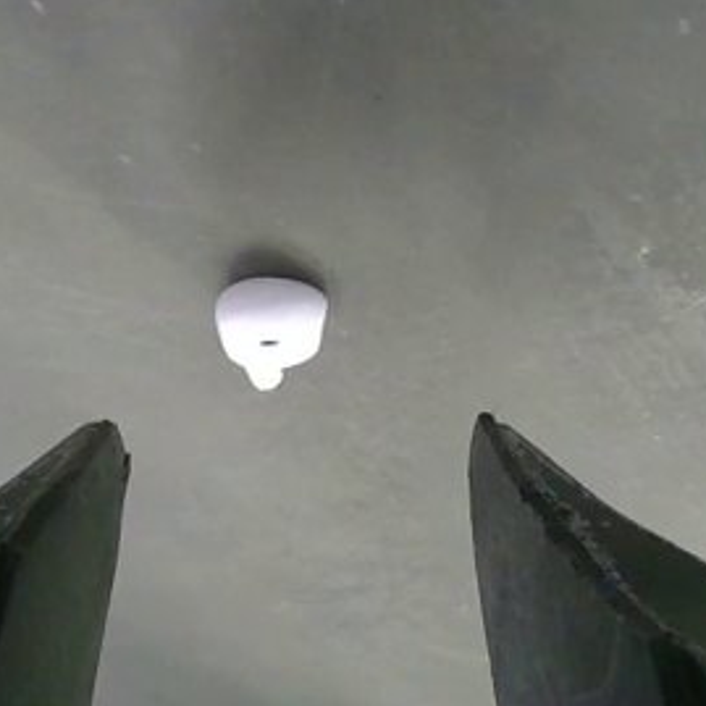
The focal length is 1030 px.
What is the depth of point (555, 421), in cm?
18.7
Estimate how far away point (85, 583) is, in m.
0.120
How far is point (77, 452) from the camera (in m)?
0.123
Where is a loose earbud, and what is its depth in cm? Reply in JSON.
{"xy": [269, 326], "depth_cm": 16.4}
